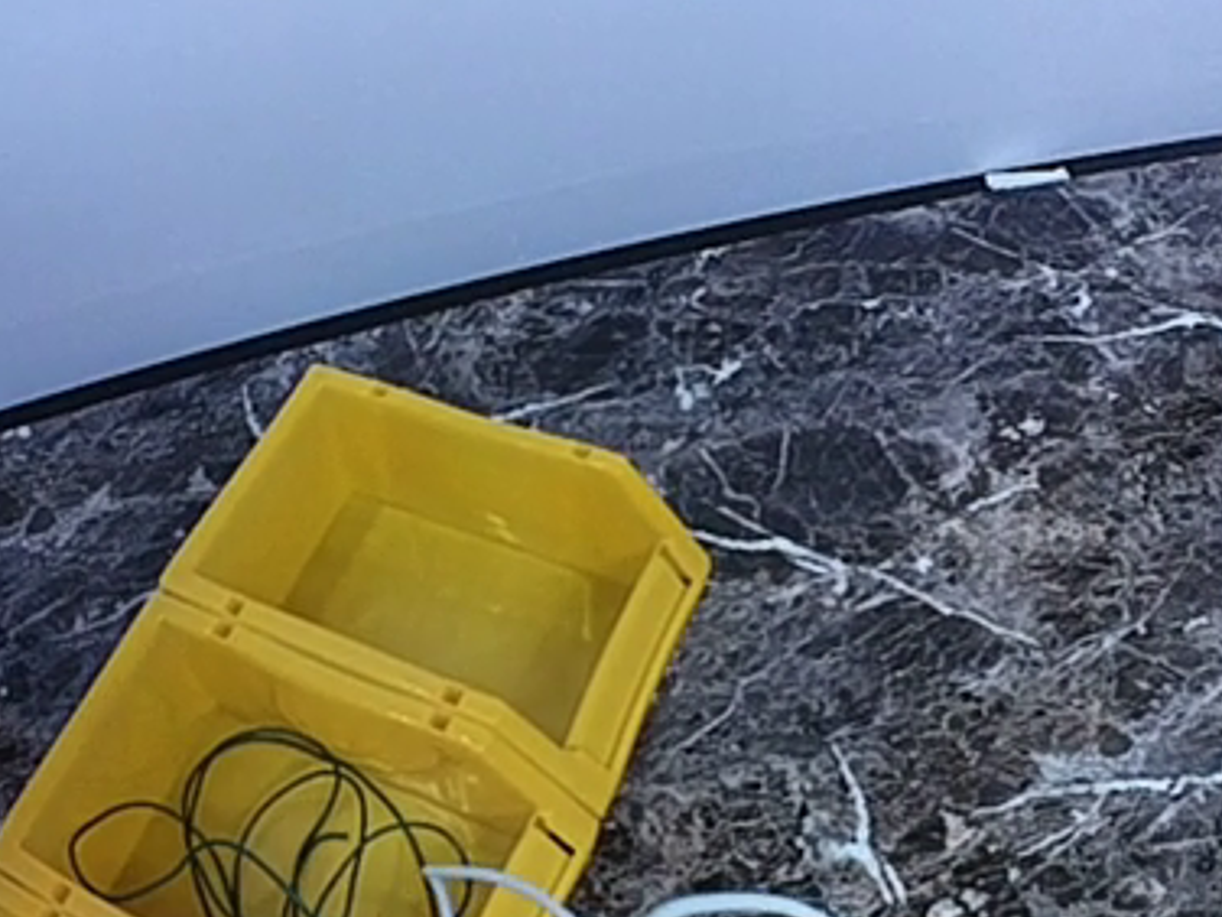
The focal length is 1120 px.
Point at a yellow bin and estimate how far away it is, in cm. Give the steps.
Pixel: (489, 567)
Opposite edges: (255, 451), (664, 665)
Span in pixels = sqrt((664 - 255)**2 + (665 - 451)**2) = 462 px
True span ~ 18.1 cm
Distance from the camera = focal length * true span / span in pixels = 1120 * 18.1 / 462 = 43.9 cm
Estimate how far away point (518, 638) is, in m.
0.47
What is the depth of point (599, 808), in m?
0.39
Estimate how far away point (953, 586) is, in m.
0.48
